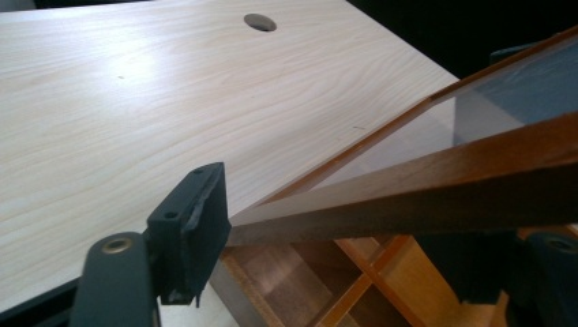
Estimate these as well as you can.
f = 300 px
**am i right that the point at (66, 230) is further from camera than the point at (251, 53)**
Nope.

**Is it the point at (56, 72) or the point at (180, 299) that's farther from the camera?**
The point at (56, 72).

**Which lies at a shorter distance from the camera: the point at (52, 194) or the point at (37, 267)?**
The point at (37, 267).

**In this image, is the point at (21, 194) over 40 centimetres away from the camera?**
Nope.

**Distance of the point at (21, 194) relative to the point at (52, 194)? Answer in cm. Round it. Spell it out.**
Two centimetres.

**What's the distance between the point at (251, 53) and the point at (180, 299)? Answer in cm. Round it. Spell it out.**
Thirty-five centimetres.

